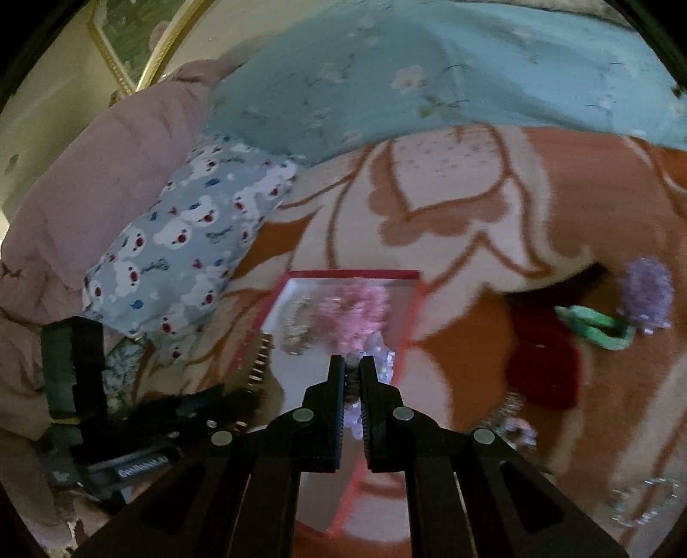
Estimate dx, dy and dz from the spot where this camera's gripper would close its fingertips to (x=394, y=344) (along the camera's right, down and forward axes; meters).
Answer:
(0.046, 0.012, 0.135)

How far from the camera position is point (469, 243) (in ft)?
1.00

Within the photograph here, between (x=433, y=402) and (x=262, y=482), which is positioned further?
(x=433, y=402)

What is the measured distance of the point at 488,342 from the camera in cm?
23.3

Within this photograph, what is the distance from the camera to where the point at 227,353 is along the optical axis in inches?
15.01

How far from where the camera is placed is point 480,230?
0.31 meters

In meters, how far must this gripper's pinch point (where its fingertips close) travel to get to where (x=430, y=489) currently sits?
0.09

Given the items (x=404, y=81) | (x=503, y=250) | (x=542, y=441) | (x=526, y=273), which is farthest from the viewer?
(x=404, y=81)

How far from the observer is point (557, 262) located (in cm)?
23.9

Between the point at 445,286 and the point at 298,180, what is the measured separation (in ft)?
1.48

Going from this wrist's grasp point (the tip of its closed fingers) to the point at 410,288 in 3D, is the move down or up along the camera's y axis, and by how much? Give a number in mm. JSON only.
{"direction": "up", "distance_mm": 45}

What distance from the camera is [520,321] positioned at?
22.6 cm

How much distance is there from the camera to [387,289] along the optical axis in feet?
1.03

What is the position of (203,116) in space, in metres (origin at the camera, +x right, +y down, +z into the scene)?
(-0.394, -0.490, 0.525)

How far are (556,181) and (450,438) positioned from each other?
0.39m

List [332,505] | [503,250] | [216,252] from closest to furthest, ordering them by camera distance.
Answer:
[332,505], [503,250], [216,252]

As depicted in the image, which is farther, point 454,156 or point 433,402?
point 454,156

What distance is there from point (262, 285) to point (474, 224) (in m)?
0.35

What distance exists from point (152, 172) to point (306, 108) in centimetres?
37.8

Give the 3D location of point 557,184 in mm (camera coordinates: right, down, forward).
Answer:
(298, -159, 267)

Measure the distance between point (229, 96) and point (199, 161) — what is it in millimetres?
198

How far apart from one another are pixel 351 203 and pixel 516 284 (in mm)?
302

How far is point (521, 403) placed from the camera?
18.7 cm

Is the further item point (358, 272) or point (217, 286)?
point (217, 286)

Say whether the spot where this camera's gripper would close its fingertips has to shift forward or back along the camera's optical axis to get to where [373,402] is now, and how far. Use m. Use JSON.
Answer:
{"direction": "back", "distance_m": 0.044}

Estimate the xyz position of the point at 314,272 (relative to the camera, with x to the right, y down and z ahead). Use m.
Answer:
(-0.048, -0.033, 0.370)

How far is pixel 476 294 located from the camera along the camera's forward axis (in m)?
0.27
